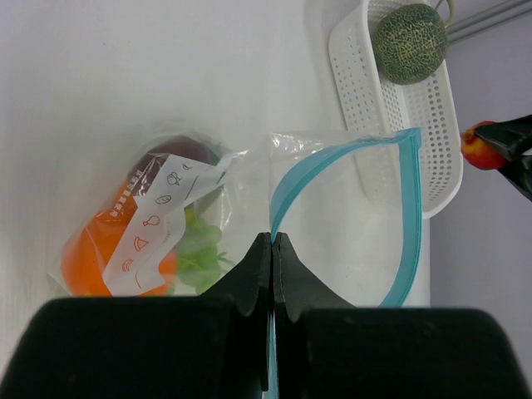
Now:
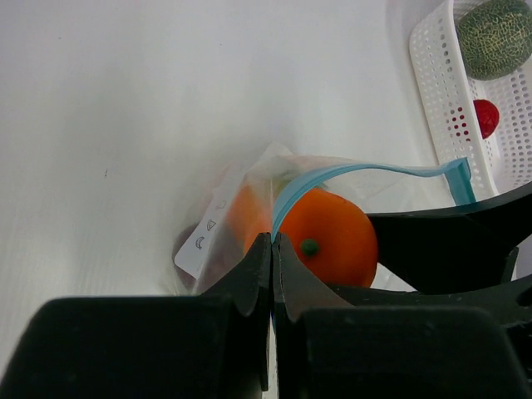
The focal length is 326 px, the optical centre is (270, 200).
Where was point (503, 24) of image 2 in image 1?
[416, 32]
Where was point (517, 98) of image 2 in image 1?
[431, 102]
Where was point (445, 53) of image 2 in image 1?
[361, 59]
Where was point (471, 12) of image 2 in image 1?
[388, 16]
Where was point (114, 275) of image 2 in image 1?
out of view
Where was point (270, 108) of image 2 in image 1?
[169, 118]
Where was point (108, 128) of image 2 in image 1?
out of view
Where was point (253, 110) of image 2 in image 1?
[148, 121]
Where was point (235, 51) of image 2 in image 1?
[123, 53]
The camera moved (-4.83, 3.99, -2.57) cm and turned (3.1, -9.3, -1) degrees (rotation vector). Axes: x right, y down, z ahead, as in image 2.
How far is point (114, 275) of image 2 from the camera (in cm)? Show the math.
In image 1: out of view, so can't triangulate
Depth ~ 28.5 cm
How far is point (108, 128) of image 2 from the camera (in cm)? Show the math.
In image 1: out of view, so can't triangulate
Depth ~ 29.1 cm
